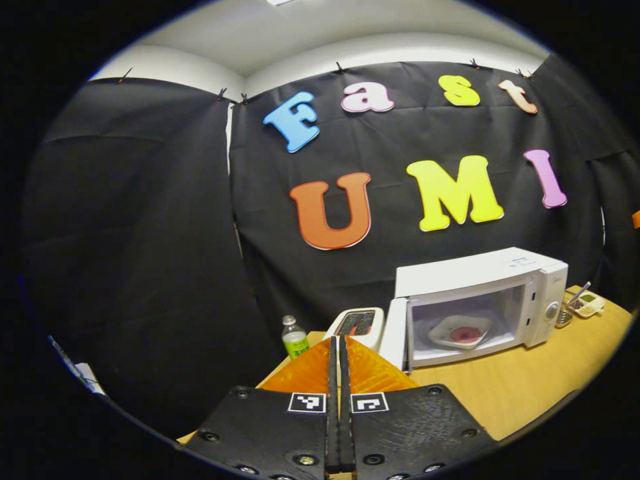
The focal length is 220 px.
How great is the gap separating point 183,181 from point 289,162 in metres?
0.426

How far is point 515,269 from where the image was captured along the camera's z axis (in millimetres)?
298

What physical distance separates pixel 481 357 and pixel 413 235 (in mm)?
509

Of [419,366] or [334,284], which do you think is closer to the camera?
[419,366]

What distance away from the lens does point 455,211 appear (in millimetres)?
650

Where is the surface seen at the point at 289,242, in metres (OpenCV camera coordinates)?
(-0.115, 0.010, 0.784)

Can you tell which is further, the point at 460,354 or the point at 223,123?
the point at 223,123

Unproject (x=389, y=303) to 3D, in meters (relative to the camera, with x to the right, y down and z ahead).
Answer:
(0.245, 0.257, 0.702)

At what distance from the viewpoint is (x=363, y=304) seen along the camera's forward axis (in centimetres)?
72.5

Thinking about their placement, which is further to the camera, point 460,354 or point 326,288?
point 326,288

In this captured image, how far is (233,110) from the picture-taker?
0.831m

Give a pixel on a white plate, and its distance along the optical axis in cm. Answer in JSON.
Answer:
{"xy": [459, 331], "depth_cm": 41.2}

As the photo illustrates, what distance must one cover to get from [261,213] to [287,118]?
19.68 inches

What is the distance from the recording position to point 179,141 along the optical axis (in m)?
0.600

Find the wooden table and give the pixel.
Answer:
(518,386)

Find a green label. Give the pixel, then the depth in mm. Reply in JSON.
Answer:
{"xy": [295, 337], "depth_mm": 430}

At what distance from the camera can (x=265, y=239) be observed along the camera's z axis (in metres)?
0.783

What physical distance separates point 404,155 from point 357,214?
1.053 feet

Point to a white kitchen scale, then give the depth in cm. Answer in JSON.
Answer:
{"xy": [359, 324], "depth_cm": 44.3}

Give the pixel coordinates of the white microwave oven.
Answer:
(484, 293)

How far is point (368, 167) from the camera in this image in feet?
2.419

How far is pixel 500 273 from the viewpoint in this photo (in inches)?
12.24
